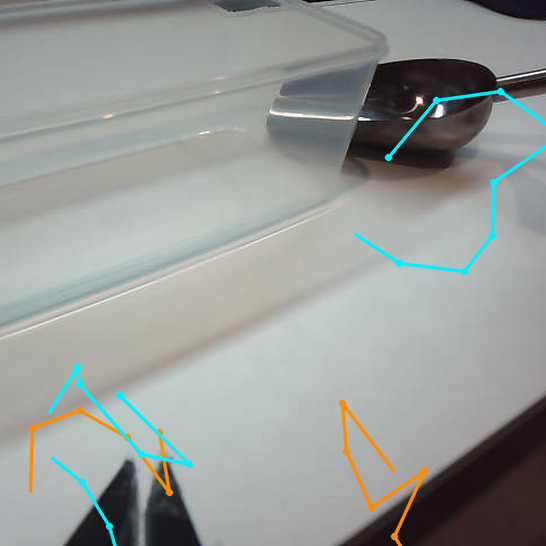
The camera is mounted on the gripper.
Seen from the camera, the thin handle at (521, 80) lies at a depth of 0.394 m.
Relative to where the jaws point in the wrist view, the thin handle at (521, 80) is 0.018 m up.
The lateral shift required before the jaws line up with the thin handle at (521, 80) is 0.252 m right.
